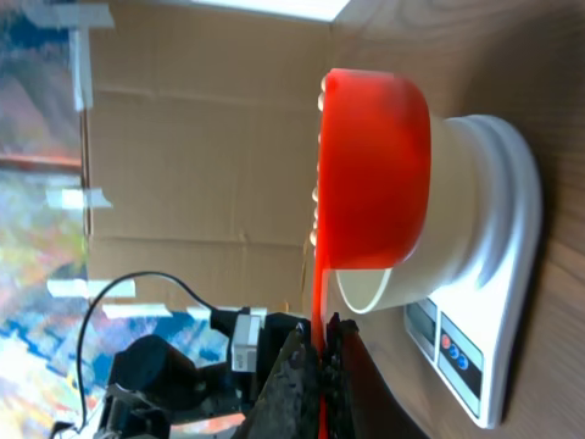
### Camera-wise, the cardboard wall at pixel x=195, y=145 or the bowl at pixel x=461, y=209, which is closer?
The bowl.

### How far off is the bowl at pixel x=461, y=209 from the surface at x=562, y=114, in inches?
3.4 in.

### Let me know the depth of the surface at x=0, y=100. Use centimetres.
101.4 cm.

